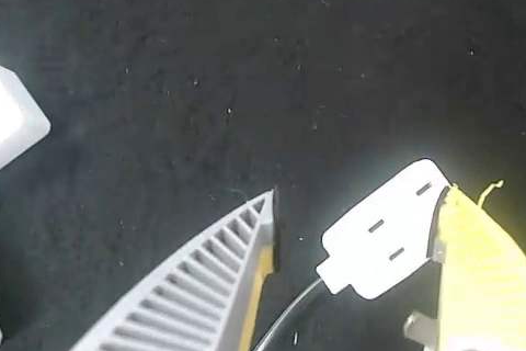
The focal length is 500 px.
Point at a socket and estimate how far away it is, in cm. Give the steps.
Pixel: (381, 231)
Opposite edges: (362, 201), (415, 270)
Size in the image = sqrt((415 - 362)^2 + (270 - 201)^2) = 87 px
Real size ≈ 3.1 cm
Depth = focal length * real size / size in the image = 500 * 3.1 / 87 = 17.8 cm
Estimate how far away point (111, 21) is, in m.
0.20
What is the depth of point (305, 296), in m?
0.19
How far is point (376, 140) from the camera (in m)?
0.20
